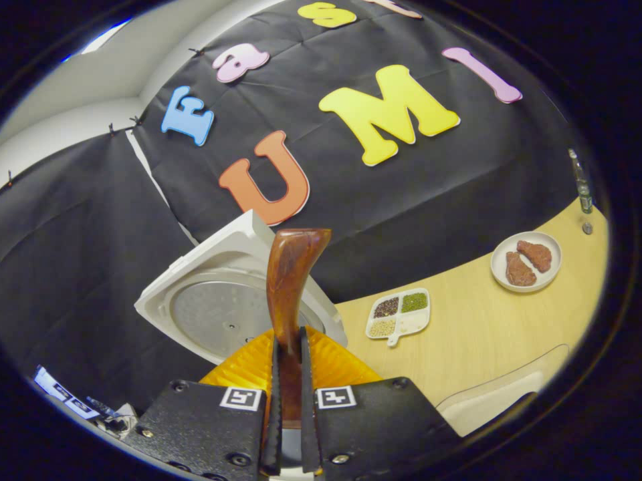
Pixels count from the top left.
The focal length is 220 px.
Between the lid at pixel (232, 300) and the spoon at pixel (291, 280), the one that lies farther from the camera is the lid.
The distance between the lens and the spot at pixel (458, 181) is 49.9 centimeters.
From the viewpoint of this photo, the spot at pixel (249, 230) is 13.5 centimeters away.
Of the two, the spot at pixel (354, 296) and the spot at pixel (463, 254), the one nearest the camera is the spot at pixel (463, 254).
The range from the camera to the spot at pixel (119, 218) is 52.5 centimeters.
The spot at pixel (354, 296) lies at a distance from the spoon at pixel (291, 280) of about 66.8 centimeters.
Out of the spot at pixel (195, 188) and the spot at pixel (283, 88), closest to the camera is the spot at pixel (283, 88).
